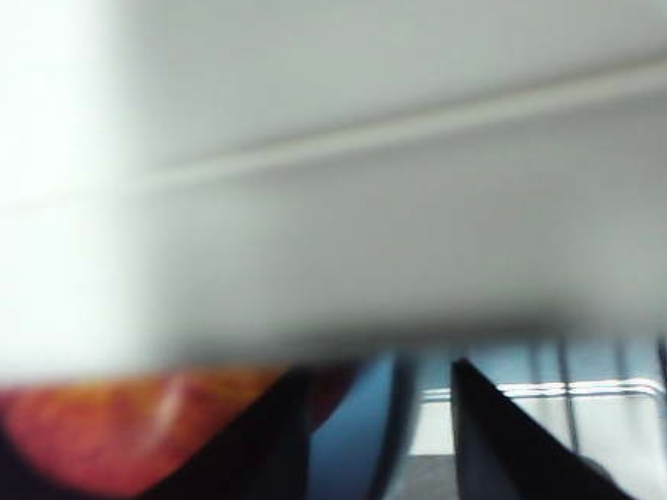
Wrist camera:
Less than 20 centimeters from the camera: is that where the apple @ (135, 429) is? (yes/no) yes
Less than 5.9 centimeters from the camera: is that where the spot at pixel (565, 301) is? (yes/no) no
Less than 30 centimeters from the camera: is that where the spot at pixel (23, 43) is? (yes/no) yes
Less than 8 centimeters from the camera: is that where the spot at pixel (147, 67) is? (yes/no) no
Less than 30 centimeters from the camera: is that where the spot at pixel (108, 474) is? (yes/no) yes
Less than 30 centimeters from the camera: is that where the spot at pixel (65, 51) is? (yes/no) yes
